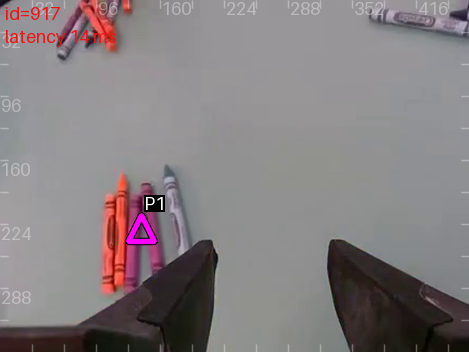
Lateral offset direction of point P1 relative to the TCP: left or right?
Left
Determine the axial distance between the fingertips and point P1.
14.9cm
